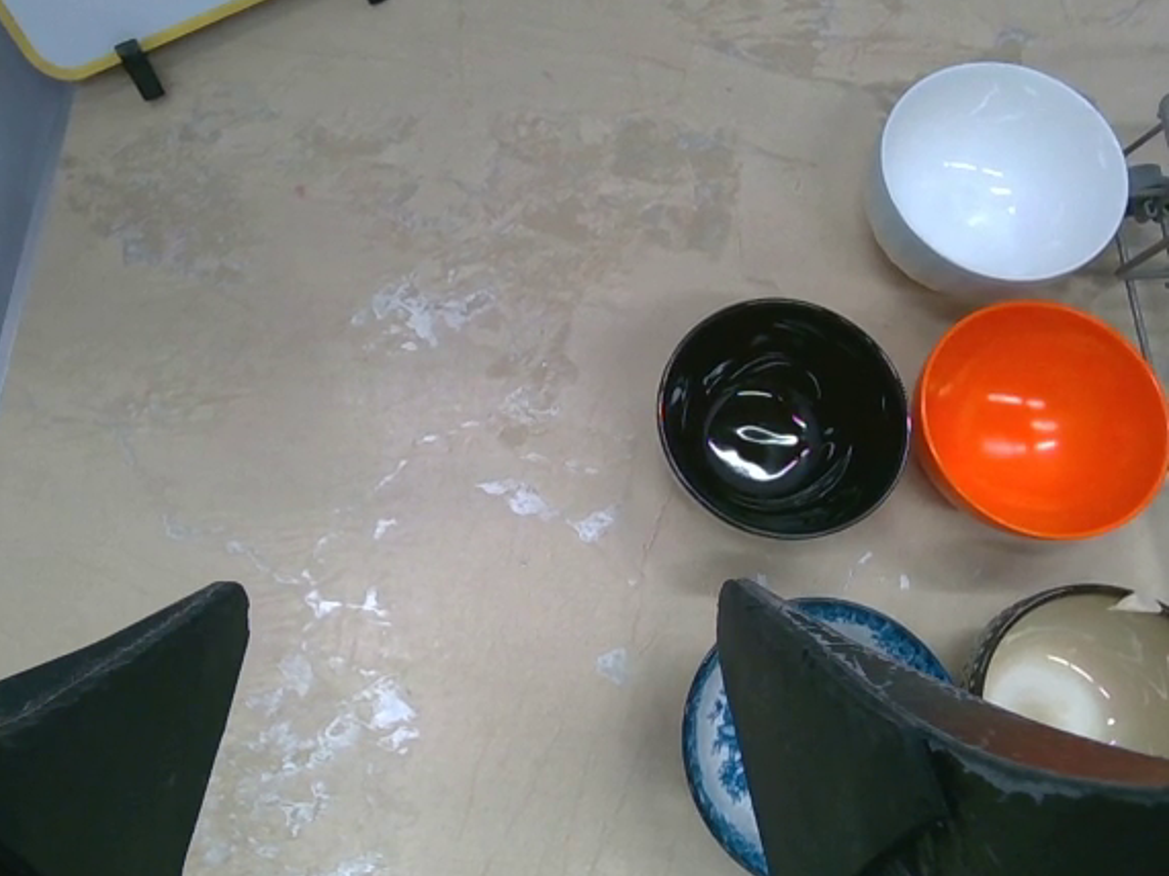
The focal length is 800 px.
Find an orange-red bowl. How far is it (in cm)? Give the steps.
Location: (1038, 406)
Edges: (1042, 303), (1042, 537)
Size in the image = 537 - 303 = 234 px
True size ≈ 10.9 cm
Distance = focal length × true size / size in the image = 800 × 10.9 / 234 = 37.3 cm
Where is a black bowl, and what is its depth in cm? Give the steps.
Location: (785, 412)
Edges: (660, 418), (907, 418)
Size in the image = 907 - 660 = 247 px
True size ≈ 11.0 cm
Distance = focal length × true size / size in the image = 800 × 11.0 / 247 = 35.6 cm
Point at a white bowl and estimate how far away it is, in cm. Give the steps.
Location: (998, 181)
Edges: (871, 178), (1127, 178)
Size in the image = 1127 - 871 = 256 px
True size ≈ 12.1 cm
Distance = focal length × true size / size in the image = 800 × 12.1 / 256 = 37.8 cm
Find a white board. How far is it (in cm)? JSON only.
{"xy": [66, 17], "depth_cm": 42.5}
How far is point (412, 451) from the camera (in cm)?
41.2
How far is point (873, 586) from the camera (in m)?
0.392
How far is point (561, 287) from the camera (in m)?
0.433
